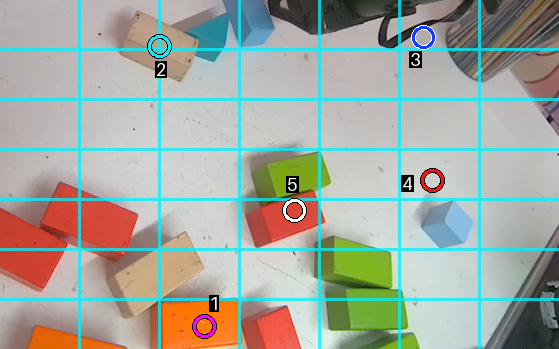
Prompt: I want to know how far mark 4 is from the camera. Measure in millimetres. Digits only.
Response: 523

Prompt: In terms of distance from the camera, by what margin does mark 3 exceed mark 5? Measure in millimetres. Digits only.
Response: 208

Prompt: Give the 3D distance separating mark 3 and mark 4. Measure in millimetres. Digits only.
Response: 186

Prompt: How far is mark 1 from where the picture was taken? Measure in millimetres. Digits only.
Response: 322

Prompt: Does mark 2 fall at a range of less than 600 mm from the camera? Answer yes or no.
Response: yes

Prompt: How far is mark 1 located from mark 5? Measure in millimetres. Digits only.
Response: 115

